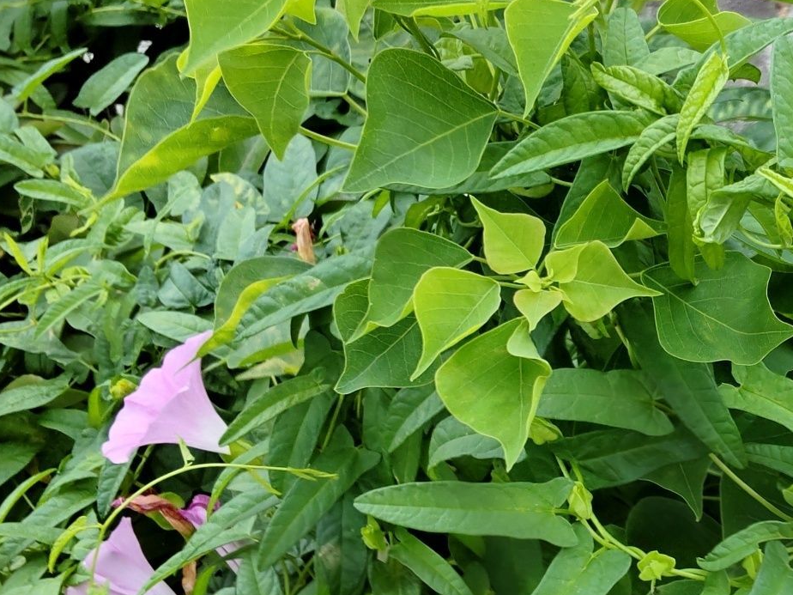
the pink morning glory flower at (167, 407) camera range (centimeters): 48.9
